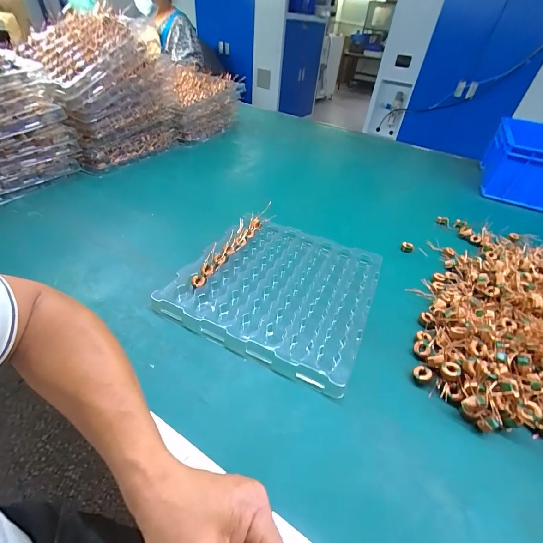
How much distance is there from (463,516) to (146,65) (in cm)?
101.1

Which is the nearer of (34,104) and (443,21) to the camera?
(34,104)

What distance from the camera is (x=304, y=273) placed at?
48.5cm

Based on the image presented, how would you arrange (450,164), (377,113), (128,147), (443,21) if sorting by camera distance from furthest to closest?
(377,113) > (443,21) > (450,164) > (128,147)

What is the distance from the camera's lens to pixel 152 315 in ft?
1.323

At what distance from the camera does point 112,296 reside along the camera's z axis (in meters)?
0.421

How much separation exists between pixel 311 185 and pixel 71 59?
89.1 centimetres

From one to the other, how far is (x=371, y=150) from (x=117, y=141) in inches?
34.06

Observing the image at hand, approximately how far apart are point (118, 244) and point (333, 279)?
39.1cm

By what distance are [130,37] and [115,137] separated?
0.715 ft

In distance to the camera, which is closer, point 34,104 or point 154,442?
point 154,442

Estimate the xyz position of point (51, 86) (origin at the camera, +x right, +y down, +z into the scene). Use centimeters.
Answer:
(-45.7, -38.3, 58.8)

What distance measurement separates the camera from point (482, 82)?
1.809 meters

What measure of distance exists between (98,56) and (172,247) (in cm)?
48.7

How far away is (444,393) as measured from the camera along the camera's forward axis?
13.51 inches

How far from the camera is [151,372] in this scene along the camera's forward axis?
0.338 meters

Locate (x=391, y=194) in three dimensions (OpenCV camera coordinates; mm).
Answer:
(515, -333, 1220)

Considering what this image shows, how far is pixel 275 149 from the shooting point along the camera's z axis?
1.139 metres

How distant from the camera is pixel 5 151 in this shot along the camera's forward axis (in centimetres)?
56.0

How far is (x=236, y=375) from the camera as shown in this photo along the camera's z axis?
0.347 m

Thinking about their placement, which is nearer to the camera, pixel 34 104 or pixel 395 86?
pixel 34 104

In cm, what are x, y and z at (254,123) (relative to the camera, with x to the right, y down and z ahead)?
(-6.4, -56.7, 108.4)

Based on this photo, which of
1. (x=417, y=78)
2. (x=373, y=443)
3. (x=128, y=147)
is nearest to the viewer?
(x=373, y=443)
